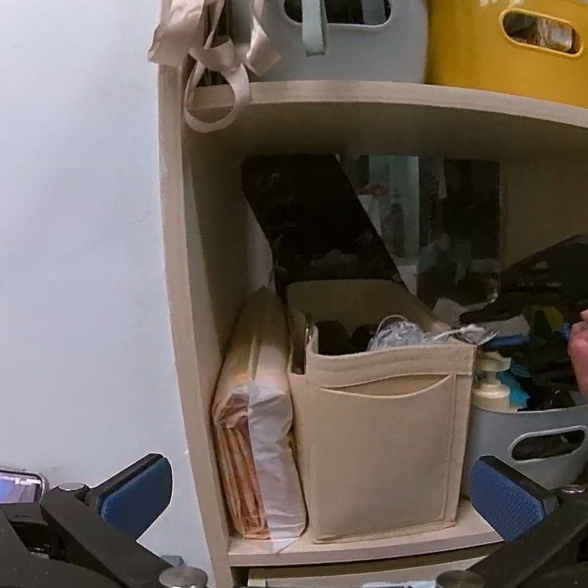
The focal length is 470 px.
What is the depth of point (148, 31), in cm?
24.9
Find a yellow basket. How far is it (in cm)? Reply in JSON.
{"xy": [516, 46], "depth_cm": 30.1}
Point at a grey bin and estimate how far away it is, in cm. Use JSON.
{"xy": [535, 443], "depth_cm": 38.5}
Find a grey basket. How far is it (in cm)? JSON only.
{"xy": [343, 22], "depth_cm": 28.9}
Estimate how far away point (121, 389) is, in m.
0.326
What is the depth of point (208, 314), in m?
0.362
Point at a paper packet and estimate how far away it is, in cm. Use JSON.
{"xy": [259, 431], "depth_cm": 35.0}
